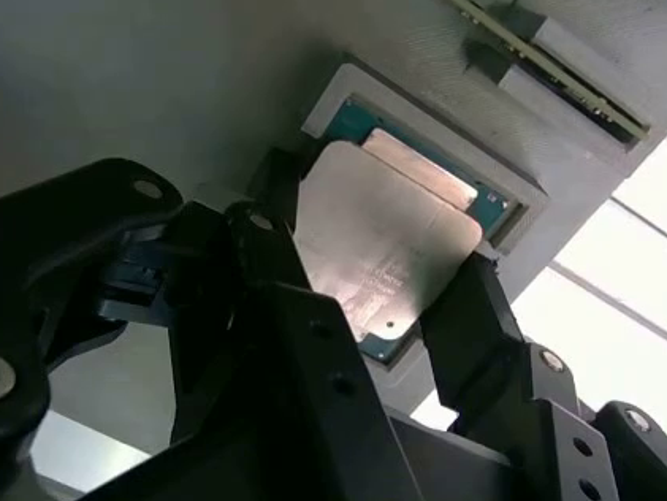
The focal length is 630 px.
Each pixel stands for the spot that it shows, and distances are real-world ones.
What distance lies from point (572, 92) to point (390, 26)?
0.042 metres

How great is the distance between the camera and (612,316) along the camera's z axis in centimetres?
17.9

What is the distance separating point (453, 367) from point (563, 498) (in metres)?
0.057

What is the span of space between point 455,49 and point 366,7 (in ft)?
0.072

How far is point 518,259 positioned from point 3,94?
0.433ft

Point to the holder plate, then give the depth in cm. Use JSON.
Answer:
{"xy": [144, 29], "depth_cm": 13.9}

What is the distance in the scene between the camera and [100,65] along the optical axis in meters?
0.142

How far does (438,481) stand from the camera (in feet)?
0.263

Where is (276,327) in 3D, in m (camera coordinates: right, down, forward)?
(-0.008, 0.011, 0.086)

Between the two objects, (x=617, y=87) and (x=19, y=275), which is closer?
(x=19, y=275)

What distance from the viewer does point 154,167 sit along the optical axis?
153 mm

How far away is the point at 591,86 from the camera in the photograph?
121mm

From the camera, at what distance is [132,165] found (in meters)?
0.111

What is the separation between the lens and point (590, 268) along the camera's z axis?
172 mm

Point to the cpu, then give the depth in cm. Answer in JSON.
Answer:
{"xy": [384, 243], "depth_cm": 14.5}

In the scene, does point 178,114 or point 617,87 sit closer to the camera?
point 617,87

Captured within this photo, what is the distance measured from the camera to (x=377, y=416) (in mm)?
77

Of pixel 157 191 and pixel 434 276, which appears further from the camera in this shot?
pixel 434 276

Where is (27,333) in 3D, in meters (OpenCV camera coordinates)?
(-0.035, 0.010, 0.071)
